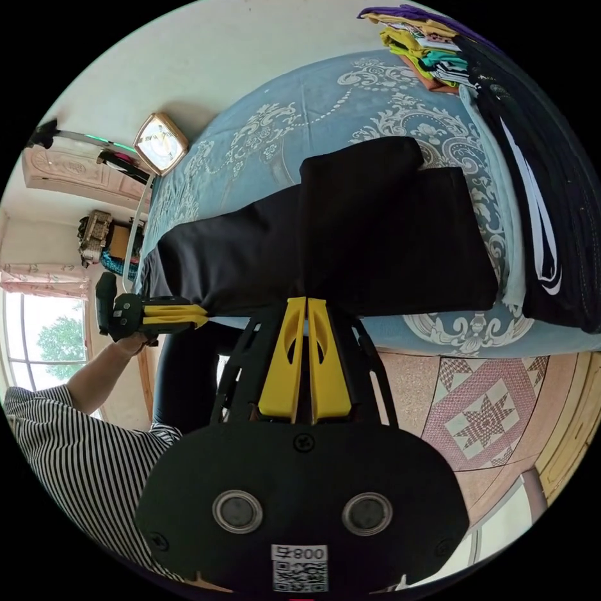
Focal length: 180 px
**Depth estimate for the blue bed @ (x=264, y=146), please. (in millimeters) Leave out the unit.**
420

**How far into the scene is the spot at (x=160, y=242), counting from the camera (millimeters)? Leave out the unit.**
582

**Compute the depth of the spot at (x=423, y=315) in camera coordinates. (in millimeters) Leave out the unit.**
219

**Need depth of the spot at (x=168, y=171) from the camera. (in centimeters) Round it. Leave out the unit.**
92

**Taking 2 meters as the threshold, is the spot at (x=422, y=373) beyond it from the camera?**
no

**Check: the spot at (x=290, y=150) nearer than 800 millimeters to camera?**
yes

